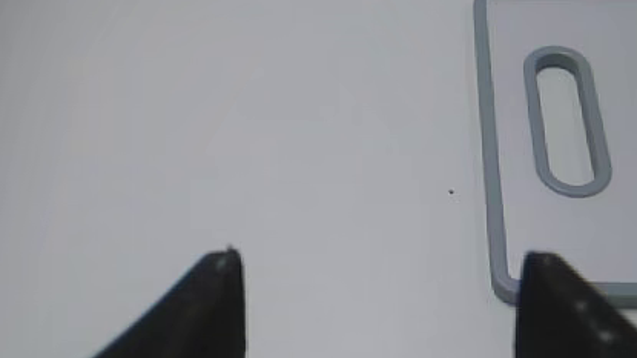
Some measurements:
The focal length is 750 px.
What is the distance between the camera and the grey handle?
46.9 cm
Wider than 8 cm? I mean the grey handle. (Y/N)
N
